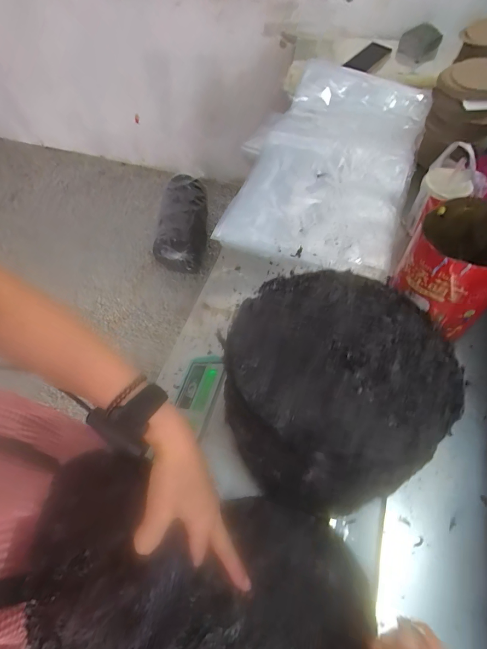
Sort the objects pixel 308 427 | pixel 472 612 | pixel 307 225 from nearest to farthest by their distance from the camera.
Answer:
1. pixel 308 427
2. pixel 472 612
3. pixel 307 225

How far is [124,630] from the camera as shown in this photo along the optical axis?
278 millimetres

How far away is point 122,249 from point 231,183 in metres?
0.619

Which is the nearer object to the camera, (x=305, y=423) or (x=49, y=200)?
(x=305, y=423)

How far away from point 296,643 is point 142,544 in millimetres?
176

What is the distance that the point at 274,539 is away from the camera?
1.163 feet

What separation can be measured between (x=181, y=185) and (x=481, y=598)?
4.898 feet

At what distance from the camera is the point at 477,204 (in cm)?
54.6

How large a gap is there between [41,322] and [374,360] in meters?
0.300

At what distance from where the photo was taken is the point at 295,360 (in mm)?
320

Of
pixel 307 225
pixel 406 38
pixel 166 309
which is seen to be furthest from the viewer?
pixel 166 309

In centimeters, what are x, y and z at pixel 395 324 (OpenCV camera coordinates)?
(15.2, 0.0, 34.1)

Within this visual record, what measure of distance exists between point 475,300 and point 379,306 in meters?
0.257

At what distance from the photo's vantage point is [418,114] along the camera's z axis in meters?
0.912

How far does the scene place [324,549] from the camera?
0.343 metres

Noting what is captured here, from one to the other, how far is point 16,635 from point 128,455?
0.290 meters

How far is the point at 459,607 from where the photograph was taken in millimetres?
429

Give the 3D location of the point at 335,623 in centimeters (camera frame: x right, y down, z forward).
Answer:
(8.5, 27.7, 31.5)

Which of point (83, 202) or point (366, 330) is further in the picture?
point (83, 202)

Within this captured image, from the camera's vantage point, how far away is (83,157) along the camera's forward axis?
1866 millimetres

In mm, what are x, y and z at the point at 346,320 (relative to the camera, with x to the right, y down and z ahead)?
(106, -4, 348)

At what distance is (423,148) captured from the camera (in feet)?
2.776

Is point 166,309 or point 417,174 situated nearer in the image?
point 417,174
